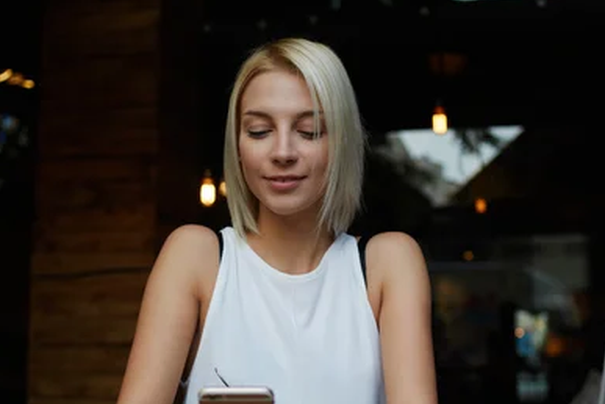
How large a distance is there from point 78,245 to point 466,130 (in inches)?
130

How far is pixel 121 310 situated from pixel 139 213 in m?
0.46

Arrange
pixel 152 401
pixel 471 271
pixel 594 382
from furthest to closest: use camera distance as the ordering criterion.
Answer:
pixel 471 271, pixel 594 382, pixel 152 401

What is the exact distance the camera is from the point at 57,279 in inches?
165

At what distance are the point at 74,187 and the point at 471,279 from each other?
5.23 m

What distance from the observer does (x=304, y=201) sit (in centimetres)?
165

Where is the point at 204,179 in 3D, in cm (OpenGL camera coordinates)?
(-50, 11, -448)

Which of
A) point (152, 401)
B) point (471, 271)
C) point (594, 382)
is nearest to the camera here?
point (152, 401)

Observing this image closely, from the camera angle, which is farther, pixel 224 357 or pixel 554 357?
pixel 554 357

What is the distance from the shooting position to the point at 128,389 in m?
1.58

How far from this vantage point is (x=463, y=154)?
6.49 m

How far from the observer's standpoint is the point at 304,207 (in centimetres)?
167

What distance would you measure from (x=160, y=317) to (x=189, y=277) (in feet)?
0.35

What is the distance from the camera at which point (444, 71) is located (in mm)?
5993

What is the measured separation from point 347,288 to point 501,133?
4857 millimetres

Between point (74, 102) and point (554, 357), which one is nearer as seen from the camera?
point (74, 102)

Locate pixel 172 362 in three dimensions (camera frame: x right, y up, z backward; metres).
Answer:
(-0.25, -0.30, -1.65)

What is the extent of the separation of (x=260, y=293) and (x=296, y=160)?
334mm

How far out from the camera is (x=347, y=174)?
170cm

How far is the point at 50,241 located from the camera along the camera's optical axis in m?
4.21

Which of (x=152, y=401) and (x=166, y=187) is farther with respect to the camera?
(x=166, y=187)

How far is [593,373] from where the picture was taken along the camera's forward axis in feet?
13.2

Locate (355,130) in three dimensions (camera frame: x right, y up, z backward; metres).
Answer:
(0.10, 0.14, -1.70)
